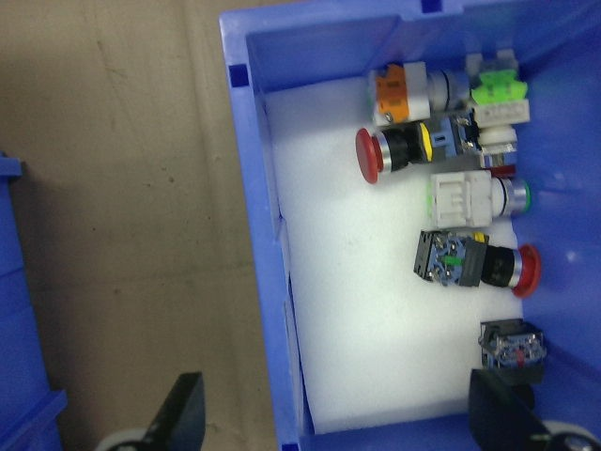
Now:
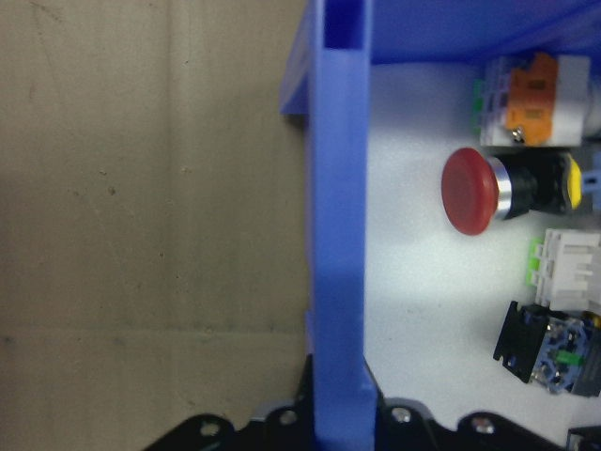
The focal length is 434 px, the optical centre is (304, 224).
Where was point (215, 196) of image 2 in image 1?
[238, 173]
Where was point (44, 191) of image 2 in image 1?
[128, 187]
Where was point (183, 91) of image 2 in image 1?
[207, 107]
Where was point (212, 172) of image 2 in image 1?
[233, 156]
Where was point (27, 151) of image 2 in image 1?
[115, 163]
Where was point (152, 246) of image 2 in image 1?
[202, 213]
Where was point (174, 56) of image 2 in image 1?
[198, 86]
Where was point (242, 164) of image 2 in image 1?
hidden
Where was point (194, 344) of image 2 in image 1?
[240, 277]
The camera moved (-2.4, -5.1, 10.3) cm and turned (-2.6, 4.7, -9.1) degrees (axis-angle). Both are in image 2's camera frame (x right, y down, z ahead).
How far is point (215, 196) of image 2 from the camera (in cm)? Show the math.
In image 1: (238, 173)
Lens distortion: small
Without the rotation = (238, 173) rotated by (2.6, -4.7, 9.1) degrees = (211, 139)
Disparity in y = 139 - 196 = -57 px
Pixels from centre = 139 - 224 = -85 px
Depth = (focal length × move down - pixels from centre × move ahead) / disparity = (434 × (-5.1) - (-85) × 10.3) / (-57) = (-2213.4 - (-875.5)) / (-57) = -1337.9 / (-57) = 23.5 cm
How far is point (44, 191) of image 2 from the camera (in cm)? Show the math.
In image 1: (128, 187)
Lens distortion: small
Without the rotation = (128, 187) rotated by (2.6, -4.7, 9.1) degrees = (94, 134)
Disparity in y = 134 - 191 = -57 px
Pixels from centre = 134 - 224 = -90 px
Depth = (focal length × move down - pixels from centre × move ahead) / disparity = (434 × (-5.1) - (-90) × 10.3) / (-57) = (-2213.4 - (-927)) / (-57) = -1286.4 / (-57) = 22.6 cm
